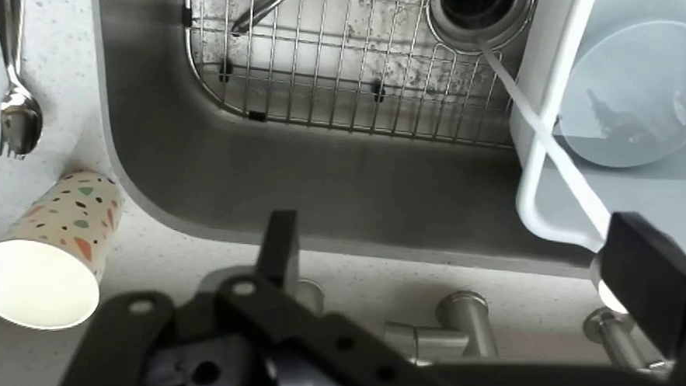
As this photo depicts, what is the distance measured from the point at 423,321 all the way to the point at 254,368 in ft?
1.687

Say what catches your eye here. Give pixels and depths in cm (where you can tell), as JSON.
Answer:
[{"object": "wire grid", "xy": [339, 43]}, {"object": "sink", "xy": [322, 175], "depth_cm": 66.6}]

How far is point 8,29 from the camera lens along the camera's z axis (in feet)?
1.359

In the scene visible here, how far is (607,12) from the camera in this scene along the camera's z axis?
59.9 centimetres

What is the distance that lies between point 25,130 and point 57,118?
2.8cm

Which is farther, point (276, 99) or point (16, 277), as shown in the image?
point (276, 99)

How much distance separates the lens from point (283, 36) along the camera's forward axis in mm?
663

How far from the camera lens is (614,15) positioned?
600mm

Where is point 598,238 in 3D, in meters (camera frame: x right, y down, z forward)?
(0.263, 0.046, 0.588)

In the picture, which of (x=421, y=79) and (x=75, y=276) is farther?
(x=421, y=79)

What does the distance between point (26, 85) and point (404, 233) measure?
0.371 m

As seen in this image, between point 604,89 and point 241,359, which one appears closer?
point 241,359

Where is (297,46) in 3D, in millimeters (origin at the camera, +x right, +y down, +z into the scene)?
(-55, -174, 672)

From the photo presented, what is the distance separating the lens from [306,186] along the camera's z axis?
64.5cm

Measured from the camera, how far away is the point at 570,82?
641 mm

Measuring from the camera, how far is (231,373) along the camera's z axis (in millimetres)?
116

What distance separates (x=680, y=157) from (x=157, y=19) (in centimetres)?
61.7

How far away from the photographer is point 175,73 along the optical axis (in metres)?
0.653
